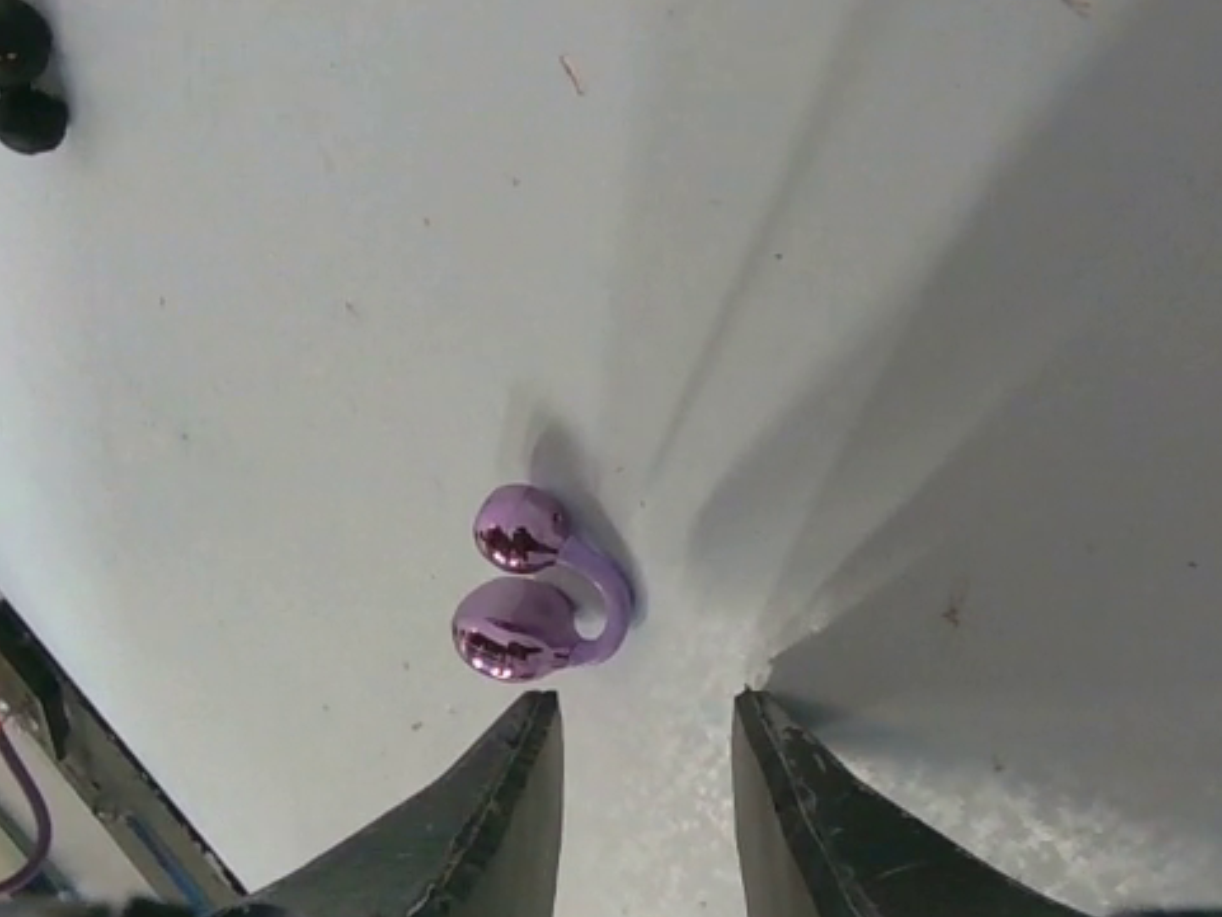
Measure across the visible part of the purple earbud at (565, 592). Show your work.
Physical size ≈ 2.1 cm
Edges: (496, 579), (631, 606)
Size in pixels = √((631 - 496)² + (606 - 579)²) = 138 px
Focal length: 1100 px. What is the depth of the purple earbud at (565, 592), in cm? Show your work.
Depth = focal length × physical size / size in pixels = 1100 × 2.1 / 138 = 16.7 cm
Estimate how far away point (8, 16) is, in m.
0.185
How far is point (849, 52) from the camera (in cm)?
9.5
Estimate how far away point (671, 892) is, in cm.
19.0
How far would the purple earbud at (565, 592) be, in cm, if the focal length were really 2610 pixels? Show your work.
Depth = focal length × physical size / size in pixels = 2610 × 2.1 / 138 = 39.7 cm
